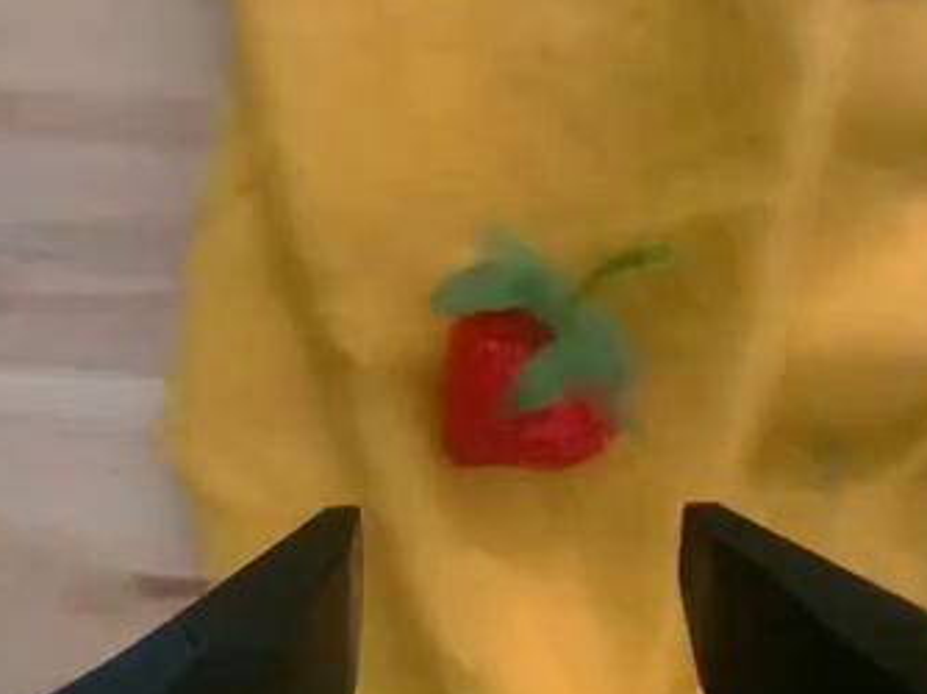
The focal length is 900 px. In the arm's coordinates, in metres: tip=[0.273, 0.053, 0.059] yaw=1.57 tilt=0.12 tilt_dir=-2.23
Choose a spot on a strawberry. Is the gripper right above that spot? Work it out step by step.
Strawberry: pixel (525, 390)
Spot straight below the gripper: (535, 447)
Gap right in the picture ≈ -0.002 m
Gap up in the picture ≈ 0.009 m
Picture right, in the arm's axes = (cos(yaw), sin(yaw)) = (cos(1.57), sin(1.57)) = (0.001, 1.000)
Picture up, in the arm's axes = (-sin(yaw), cos(yaw)) = (-1.000, 0.001)
Move = gap right × picture right + gap up × picture up = -0.002 × (0.001, 1.000) + 0.009 × (-1.000, 0.001) = (-0.009, -0.002) m
New position = tip + move = (0.273, 0.053) + (-0.009, -0.002) = (0.264, 0.051) m
Length of the move = √((-0.009)² + (-0.002)²) = 0.009 m
Lined up (within 0.02 m)? 0.009 < 0.02, so yes
